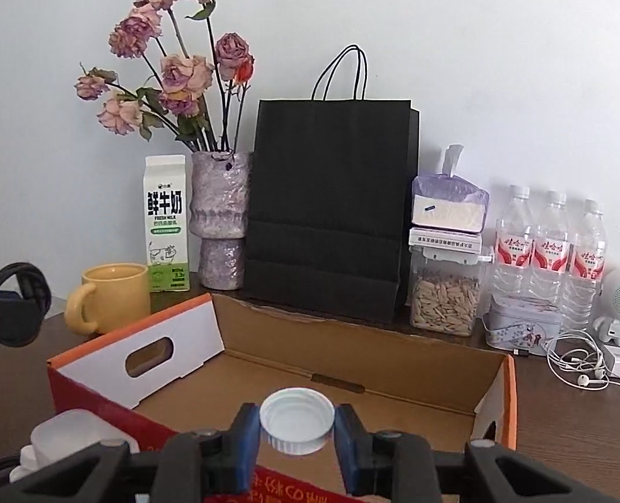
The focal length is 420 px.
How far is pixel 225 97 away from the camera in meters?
0.641

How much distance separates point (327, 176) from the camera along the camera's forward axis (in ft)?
2.093

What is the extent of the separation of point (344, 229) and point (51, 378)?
0.454 metres

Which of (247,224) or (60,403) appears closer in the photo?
(60,403)

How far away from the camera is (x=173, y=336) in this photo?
0.416m

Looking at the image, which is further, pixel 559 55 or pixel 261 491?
pixel 559 55

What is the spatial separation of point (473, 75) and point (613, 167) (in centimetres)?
27.2

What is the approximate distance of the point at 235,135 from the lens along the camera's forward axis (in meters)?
0.735

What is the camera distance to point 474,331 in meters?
0.602

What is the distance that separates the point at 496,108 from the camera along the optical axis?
24.40 inches

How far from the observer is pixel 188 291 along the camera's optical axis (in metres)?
0.725

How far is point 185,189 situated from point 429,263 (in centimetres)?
40.8

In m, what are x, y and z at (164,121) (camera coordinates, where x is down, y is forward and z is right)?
(-0.229, 0.683, -0.245)

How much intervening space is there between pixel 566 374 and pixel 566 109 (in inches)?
16.11

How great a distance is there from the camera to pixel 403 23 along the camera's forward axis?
649mm

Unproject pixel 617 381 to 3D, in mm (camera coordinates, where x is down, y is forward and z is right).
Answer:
(157, 450, 418)

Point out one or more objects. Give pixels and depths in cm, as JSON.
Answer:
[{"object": "white container", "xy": [77, 437], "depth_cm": 18.8}, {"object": "white bottle cap", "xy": [296, 419], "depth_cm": 12.6}]
